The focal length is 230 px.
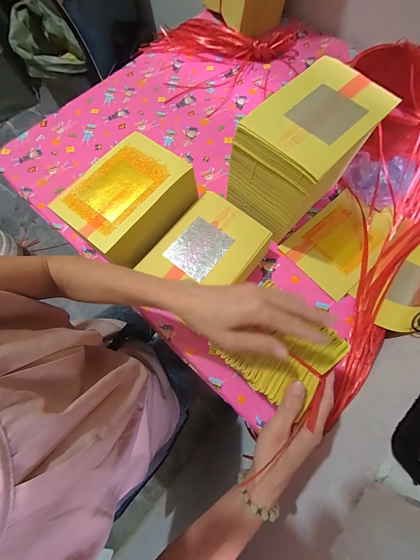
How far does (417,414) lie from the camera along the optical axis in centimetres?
27.2

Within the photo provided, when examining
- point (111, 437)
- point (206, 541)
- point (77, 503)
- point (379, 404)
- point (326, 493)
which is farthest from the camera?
point (379, 404)

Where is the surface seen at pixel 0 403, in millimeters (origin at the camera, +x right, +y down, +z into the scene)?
(-157, 93, 172)

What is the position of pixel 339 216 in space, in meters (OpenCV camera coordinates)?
(0.295, -0.144, 0.519)

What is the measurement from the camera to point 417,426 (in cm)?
26.7

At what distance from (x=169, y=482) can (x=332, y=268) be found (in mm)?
1096

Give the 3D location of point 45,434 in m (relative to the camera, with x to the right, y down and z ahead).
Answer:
(-0.131, 0.123, 0.182)

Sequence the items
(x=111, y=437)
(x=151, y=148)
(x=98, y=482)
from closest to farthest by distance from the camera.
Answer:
1. (x=98, y=482)
2. (x=111, y=437)
3. (x=151, y=148)

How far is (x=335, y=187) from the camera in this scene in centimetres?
54.6

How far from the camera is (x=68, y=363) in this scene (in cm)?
24.6

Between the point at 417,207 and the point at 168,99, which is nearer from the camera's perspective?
the point at 417,207

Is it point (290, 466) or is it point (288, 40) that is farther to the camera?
point (288, 40)

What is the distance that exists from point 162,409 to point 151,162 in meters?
0.49

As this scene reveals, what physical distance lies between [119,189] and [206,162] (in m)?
0.26

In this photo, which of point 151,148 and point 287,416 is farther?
point 151,148

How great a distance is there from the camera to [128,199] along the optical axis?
15.80 inches

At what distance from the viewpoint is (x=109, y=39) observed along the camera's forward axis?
1.07 metres

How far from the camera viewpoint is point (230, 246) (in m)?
0.43

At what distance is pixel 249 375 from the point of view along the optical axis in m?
0.28

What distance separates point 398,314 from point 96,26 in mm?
1612

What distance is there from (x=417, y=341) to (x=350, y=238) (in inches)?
9.26

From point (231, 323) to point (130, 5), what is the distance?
1.42 metres

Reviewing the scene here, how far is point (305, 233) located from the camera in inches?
19.85
